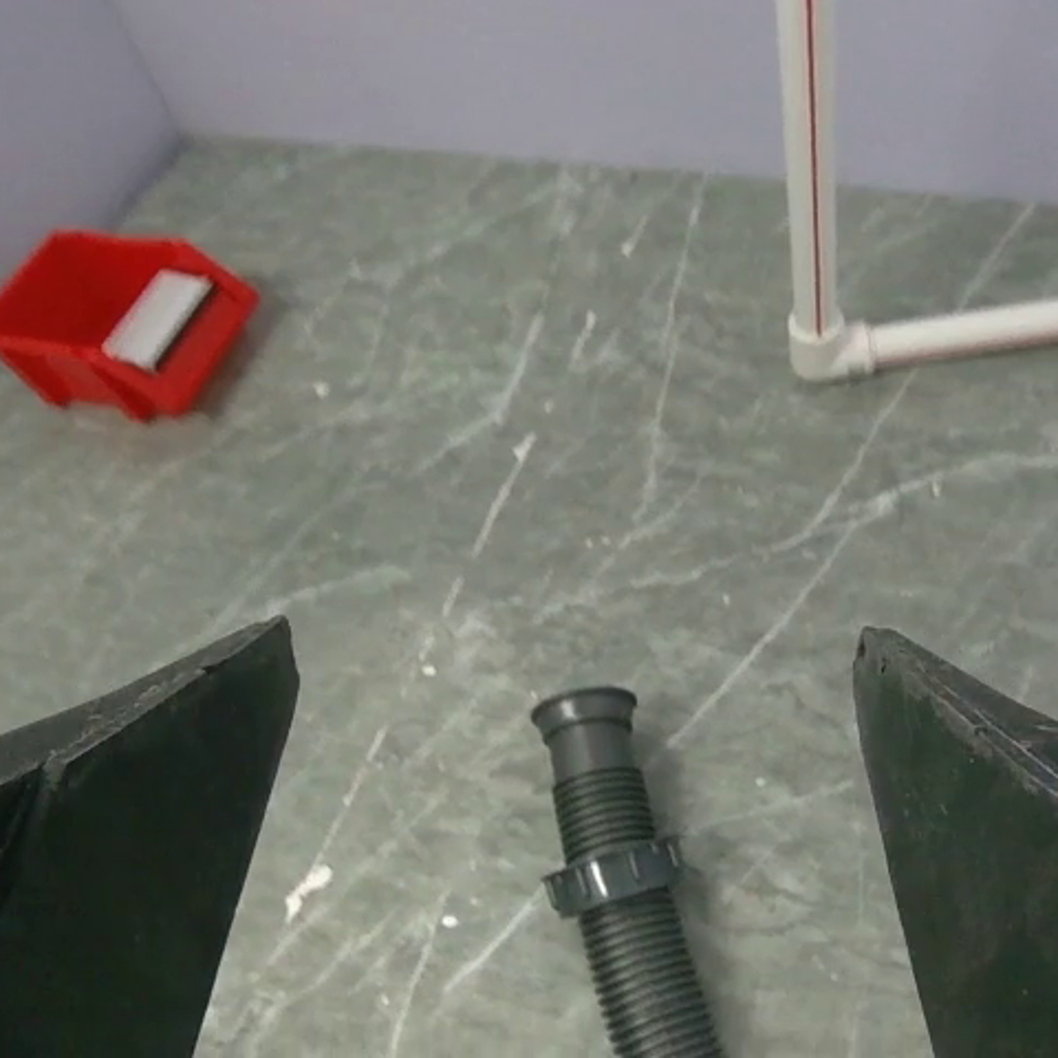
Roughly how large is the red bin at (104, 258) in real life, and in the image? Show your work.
True size ≈ 16.3 cm
Edges: (53, 405), (168, 238)
Size in pixels = √((168 - 53)² + (405 - 238)²) = 203 px
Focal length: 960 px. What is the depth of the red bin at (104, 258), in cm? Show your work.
Distance from the camera = focal length · true size / size in pixels = 960 · 16.3 / 203 = 77.1 cm
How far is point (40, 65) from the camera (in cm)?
81.4
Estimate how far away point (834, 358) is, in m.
0.595
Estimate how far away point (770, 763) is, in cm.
49.2
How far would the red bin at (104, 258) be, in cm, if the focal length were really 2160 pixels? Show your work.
Distance from the camera = focal length · true size / size in pixels = 2160 · 16.3 / 203 = 173.4 cm
